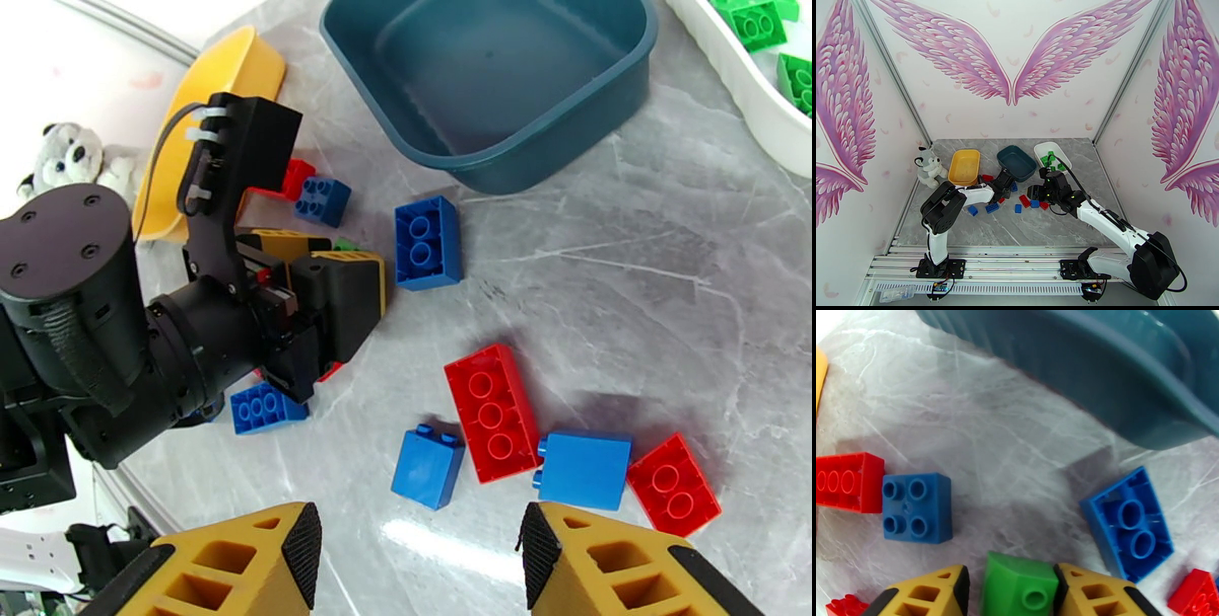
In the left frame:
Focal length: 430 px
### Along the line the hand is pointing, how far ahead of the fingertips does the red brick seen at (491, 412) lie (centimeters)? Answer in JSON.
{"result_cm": 10.4}

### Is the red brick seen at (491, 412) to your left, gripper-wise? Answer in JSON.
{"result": false}

